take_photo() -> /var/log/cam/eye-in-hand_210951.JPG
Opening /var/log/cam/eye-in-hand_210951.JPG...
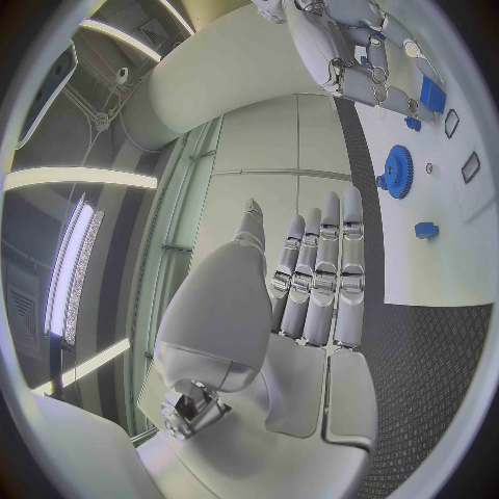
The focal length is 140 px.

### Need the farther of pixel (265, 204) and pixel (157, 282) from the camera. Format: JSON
{"estimate": "pixel (157, 282)"}

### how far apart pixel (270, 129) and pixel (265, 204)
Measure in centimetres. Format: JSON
{"estimate_cm": 61.1}

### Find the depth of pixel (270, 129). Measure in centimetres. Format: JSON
{"estimate_cm": 107.2}

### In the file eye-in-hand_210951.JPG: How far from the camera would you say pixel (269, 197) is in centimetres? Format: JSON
{"estimate_cm": 100.7}

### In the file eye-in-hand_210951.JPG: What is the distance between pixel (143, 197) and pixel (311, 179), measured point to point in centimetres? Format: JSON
{"estimate_cm": 174.0}

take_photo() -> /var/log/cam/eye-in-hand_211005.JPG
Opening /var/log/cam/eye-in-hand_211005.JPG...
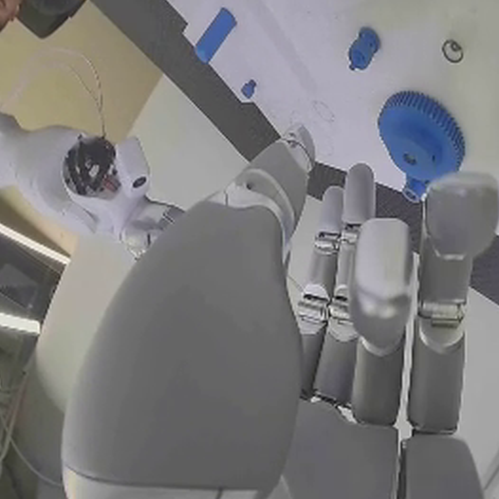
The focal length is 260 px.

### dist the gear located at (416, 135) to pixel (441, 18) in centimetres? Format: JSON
{"estimate_cm": 6.6}

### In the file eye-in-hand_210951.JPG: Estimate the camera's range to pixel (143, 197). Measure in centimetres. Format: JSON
{"estimate_cm": 130.8}

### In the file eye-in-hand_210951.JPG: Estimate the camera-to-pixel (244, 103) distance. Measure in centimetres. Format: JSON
{"estimate_cm": 107.2}

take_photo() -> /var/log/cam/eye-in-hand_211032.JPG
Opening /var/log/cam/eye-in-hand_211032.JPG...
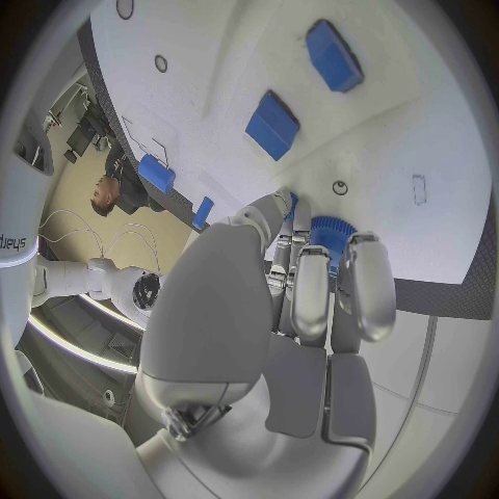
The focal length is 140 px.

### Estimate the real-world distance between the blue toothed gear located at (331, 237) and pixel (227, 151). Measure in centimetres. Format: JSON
{"estimate_cm": 10.9}

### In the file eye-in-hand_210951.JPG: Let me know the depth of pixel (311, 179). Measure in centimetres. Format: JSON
{"estimate_cm": 91.8}

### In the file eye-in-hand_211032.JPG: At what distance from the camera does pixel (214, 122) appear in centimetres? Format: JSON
{"estimate_cm": 8.2}

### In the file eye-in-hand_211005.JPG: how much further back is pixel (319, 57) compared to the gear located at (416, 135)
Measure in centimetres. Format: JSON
{"estimate_cm": 2.8}

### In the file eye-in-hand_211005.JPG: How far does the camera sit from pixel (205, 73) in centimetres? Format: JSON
{"estimate_cm": 36.1}

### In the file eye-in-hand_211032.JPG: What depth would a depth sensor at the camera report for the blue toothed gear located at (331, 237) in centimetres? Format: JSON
{"estimate_cm": 11.6}

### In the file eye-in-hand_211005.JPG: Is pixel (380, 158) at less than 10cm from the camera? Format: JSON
{"estimate": false}

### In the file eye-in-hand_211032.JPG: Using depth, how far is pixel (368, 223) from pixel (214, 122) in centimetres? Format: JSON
{"estimate_cm": 13.2}

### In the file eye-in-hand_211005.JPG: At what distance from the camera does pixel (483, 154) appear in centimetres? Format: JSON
{"estimate_cm": 10.9}

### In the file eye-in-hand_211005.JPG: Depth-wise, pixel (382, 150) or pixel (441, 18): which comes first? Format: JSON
{"estimate": "pixel (441, 18)"}

